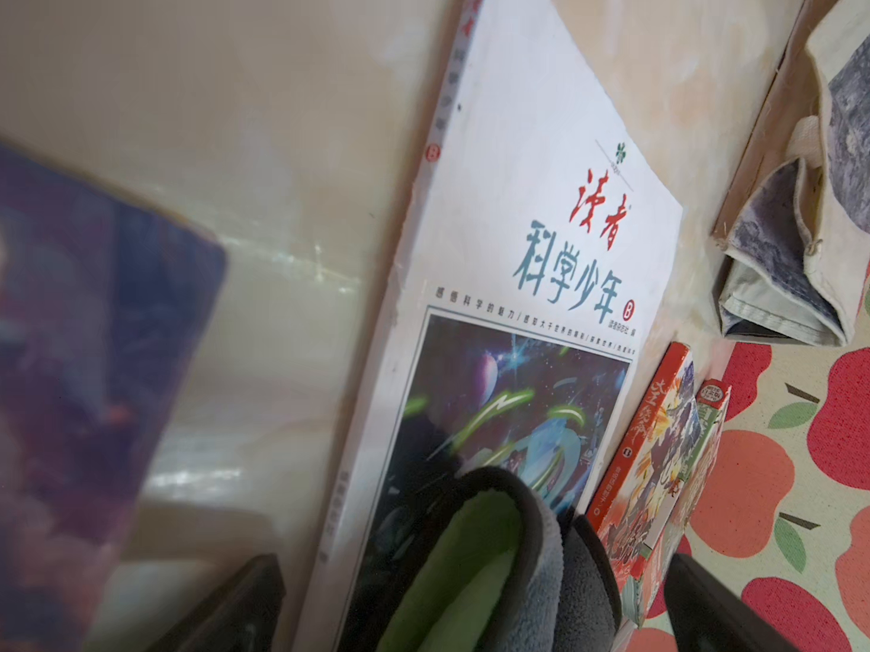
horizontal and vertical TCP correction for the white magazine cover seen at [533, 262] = Right: 22 mm / up: 49 mm.
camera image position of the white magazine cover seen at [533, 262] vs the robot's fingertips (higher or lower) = Higher.
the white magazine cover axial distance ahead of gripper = 78 mm.
